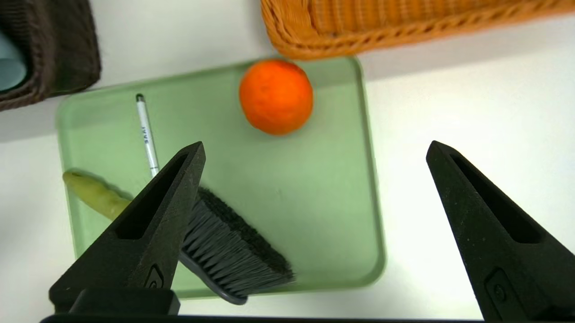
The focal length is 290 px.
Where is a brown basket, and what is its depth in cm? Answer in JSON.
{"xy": [318, 28], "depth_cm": 32.4}
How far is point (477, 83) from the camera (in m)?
0.309
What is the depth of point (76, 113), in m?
0.378
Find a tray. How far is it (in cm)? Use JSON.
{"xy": [294, 181], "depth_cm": 33.9}
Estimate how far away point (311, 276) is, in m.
0.339
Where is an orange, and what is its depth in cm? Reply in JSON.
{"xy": [276, 92], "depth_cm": 26.5}
